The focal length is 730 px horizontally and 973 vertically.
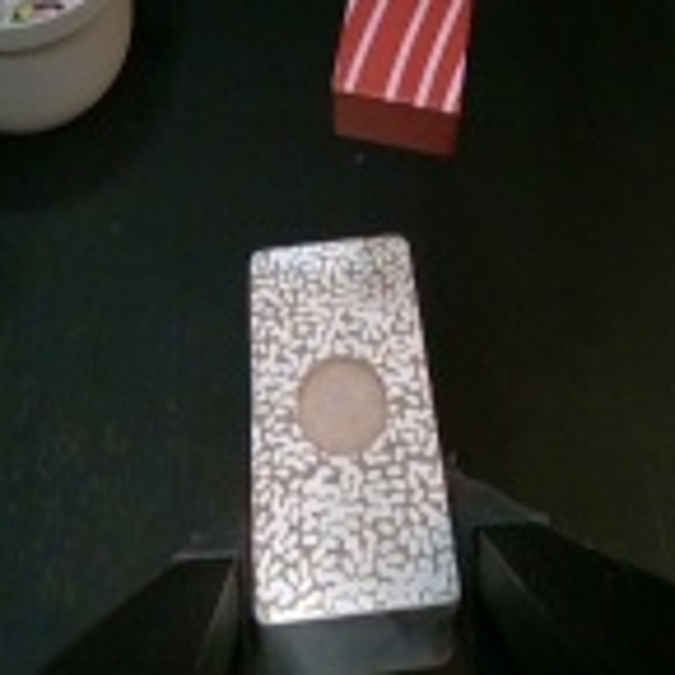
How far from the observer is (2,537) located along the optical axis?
258 millimetres

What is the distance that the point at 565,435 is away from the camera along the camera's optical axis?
12.02 inches

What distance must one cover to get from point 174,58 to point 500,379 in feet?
0.629

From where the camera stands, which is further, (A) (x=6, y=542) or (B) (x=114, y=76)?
(B) (x=114, y=76)

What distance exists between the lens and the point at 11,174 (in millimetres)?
320

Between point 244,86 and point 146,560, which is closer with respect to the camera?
point 146,560

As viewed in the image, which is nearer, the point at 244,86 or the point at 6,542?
the point at 6,542

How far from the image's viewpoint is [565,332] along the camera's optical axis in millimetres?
326

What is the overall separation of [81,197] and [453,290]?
0.165 metres

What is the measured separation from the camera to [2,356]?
0.936ft

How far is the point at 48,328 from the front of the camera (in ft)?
0.960

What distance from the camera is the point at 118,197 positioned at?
322 mm

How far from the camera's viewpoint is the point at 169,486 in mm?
274

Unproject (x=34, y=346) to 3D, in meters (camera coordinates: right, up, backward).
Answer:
(-0.120, -0.003, -0.289)

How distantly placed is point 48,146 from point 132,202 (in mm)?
44

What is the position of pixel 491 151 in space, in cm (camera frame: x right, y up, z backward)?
(7.5, 6.8, -36.2)

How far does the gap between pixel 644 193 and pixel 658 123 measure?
40mm

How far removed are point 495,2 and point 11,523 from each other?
313 millimetres

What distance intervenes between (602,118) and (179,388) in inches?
9.48

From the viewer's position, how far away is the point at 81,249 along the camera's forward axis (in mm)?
309

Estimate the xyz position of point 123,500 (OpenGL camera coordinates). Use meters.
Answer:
(-0.080, -0.046, -0.269)
